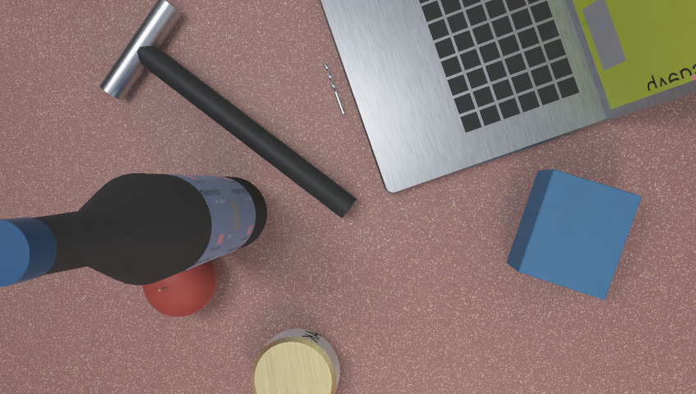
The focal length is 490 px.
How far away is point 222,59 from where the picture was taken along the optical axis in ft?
1.686

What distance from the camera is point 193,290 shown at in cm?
46.5

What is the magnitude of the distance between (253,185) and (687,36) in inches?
15.49

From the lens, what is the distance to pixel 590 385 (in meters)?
0.483

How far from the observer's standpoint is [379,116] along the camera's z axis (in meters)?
0.486

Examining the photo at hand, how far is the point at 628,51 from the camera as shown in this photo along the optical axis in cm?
41.5

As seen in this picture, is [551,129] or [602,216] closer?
[602,216]

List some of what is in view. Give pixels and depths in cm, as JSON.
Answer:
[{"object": "bottle", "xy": [137, 229], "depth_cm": 29.3}, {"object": "hammer", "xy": [213, 105], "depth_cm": 49.0}, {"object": "box", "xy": [573, 232], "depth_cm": 43.0}]

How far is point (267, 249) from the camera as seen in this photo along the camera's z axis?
514 millimetres

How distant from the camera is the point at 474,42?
18.66 inches

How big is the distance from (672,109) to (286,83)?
376 millimetres

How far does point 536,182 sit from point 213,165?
32.6 cm

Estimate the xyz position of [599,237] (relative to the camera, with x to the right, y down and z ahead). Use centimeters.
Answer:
(21.9, 3.5, 42.8)

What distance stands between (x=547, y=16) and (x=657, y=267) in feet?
0.859

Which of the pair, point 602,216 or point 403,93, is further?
point 403,93

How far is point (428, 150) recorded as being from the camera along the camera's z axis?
481 mm

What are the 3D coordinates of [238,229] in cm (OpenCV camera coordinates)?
(-9.5, 2.8, 42.6)

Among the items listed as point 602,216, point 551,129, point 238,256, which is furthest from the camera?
point 238,256
